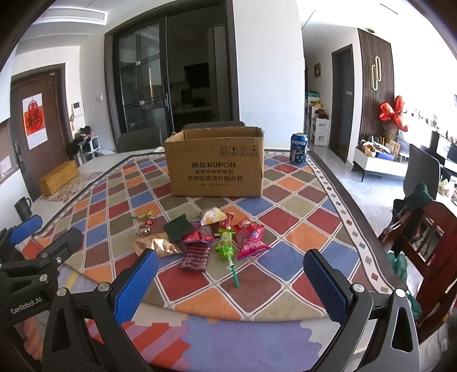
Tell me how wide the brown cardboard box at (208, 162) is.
226 millimetres
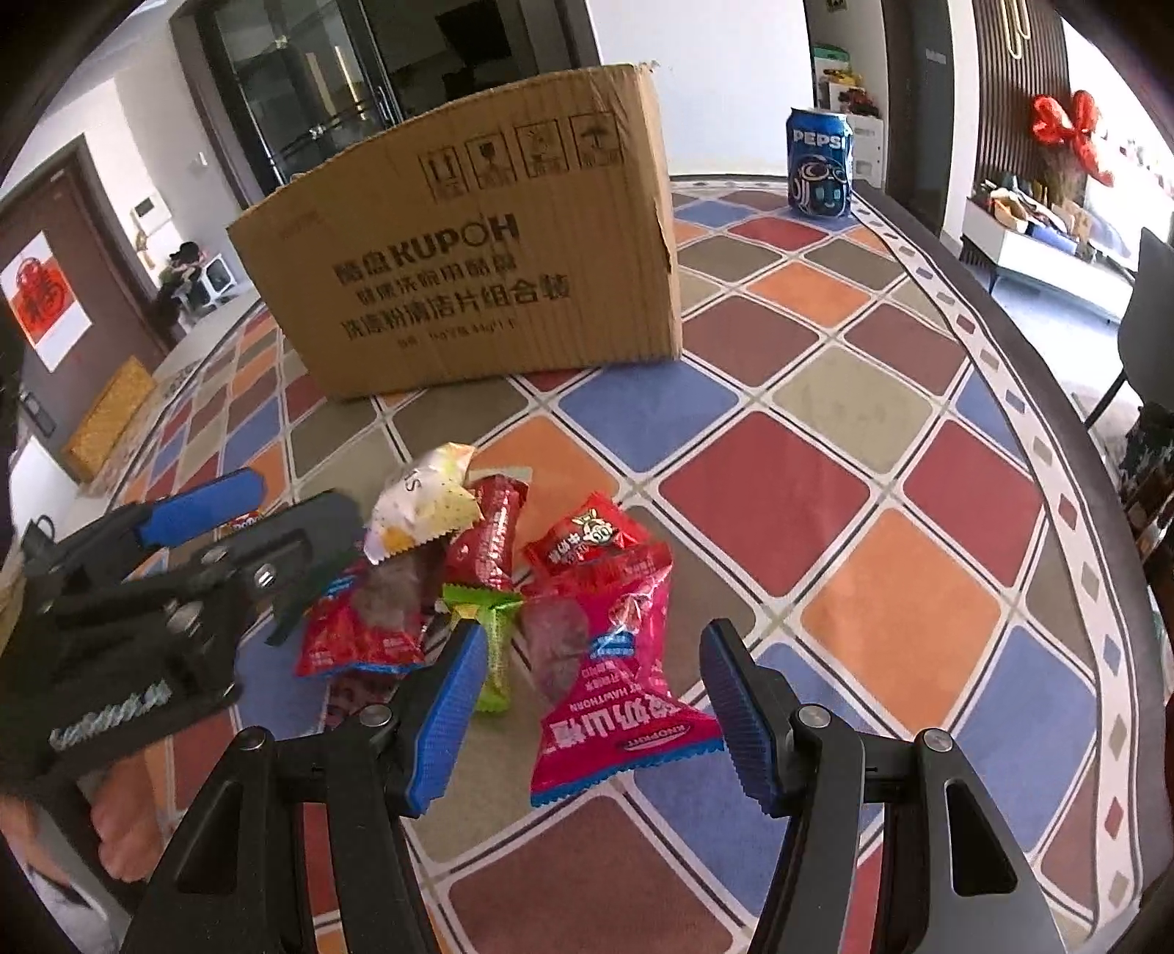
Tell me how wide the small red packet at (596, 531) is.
19 millimetres
